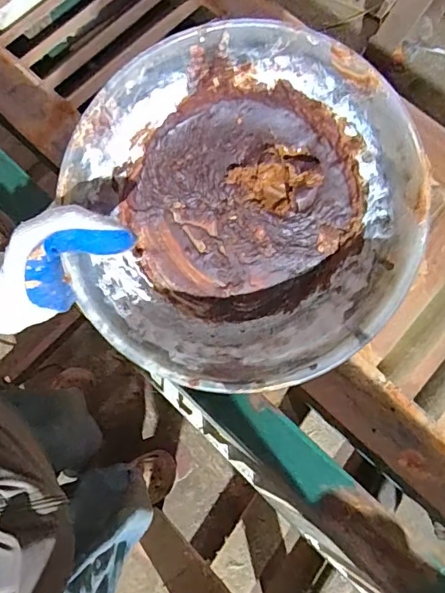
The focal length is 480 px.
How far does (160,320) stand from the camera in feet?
1.100

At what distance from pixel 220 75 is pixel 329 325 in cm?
17.5

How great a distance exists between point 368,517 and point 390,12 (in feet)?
5.130

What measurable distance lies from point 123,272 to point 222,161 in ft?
0.344

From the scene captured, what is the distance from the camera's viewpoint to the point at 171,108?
32.0cm

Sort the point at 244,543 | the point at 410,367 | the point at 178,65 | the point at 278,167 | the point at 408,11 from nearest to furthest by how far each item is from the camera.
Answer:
the point at 178,65, the point at 278,167, the point at 410,367, the point at 244,543, the point at 408,11

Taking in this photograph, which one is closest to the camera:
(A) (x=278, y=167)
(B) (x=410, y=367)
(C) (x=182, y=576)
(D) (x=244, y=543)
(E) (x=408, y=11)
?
(A) (x=278, y=167)

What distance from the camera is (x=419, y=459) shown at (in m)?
0.458

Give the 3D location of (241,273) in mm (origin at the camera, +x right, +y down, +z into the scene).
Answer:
(13, -17, 356)

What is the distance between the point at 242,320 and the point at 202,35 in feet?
0.624

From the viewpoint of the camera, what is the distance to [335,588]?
0.631 metres

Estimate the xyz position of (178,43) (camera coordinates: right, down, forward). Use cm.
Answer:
(-2.5, -14.2, 26.8)

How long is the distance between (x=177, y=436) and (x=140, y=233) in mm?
1036

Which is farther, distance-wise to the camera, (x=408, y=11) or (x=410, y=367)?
(x=408, y=11)

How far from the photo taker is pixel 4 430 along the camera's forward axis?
42.0 cm

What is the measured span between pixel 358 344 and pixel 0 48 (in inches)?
20.62

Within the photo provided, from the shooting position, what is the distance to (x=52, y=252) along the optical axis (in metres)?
0.270

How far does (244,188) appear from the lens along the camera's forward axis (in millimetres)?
340

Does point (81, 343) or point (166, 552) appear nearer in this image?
point (166, 552)

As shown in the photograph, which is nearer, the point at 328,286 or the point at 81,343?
the point at 328,286

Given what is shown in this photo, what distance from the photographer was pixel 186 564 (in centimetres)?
91.3

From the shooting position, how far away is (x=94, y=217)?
273 mm

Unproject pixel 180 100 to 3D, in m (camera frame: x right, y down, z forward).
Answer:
(-0.028, -0.130, 0.317)
